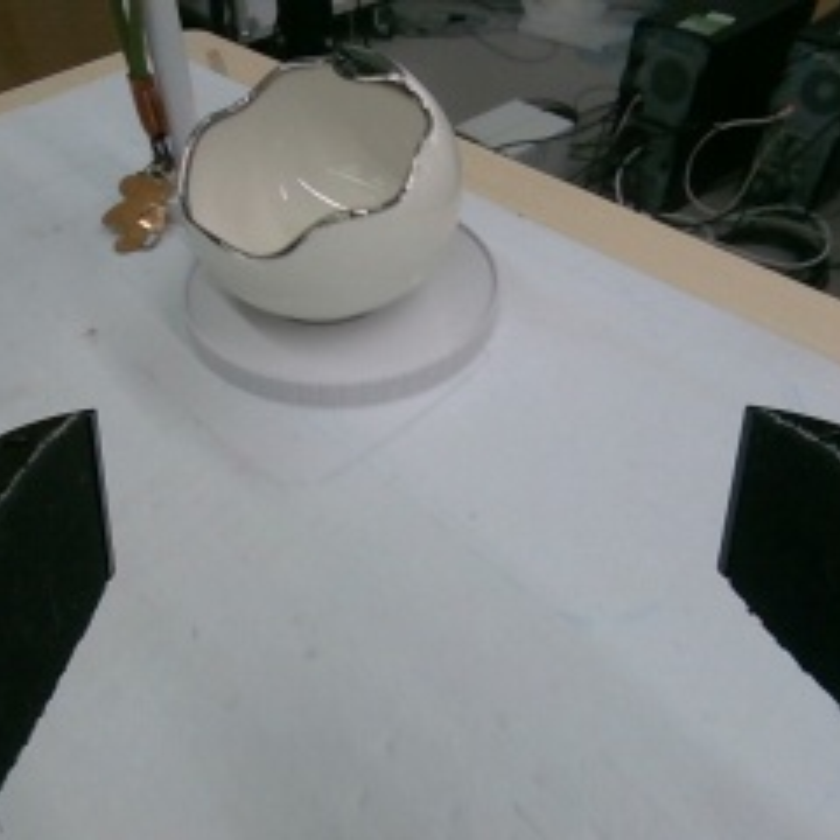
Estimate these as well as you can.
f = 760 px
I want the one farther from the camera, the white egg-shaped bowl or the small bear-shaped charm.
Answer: That would be the small bear-shaped charm.
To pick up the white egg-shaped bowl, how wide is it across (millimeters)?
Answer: It measures about 126 mm.
